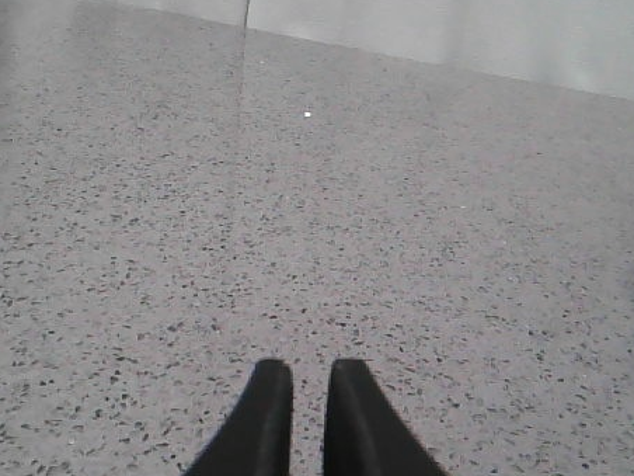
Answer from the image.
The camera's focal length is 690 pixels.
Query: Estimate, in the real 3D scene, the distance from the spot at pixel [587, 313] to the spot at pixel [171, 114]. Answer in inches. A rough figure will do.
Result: 10 inches
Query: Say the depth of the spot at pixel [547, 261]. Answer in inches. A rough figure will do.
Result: 13 inches
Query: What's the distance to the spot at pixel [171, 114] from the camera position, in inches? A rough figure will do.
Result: 16 inches
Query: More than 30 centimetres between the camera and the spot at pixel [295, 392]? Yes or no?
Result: no
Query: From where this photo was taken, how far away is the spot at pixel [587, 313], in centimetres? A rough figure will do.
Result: 29 centimetres
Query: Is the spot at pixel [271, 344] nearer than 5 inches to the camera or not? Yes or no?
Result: no
